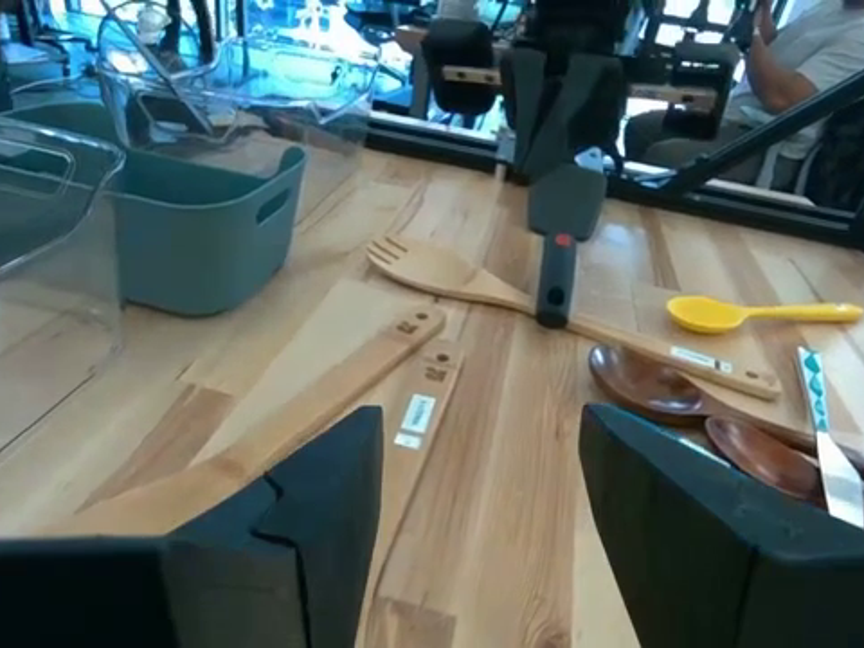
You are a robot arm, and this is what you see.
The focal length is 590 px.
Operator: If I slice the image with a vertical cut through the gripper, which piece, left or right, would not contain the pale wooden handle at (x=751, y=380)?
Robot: left
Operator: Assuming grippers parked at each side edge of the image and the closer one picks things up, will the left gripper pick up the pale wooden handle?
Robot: no
